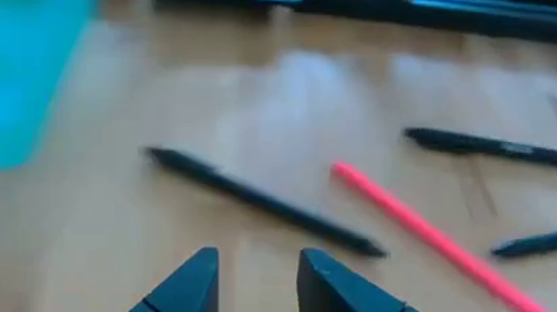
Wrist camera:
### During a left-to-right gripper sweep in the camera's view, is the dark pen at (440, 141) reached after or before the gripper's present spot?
after

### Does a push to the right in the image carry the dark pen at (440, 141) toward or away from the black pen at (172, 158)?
away from

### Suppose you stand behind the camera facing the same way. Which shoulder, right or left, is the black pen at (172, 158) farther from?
right

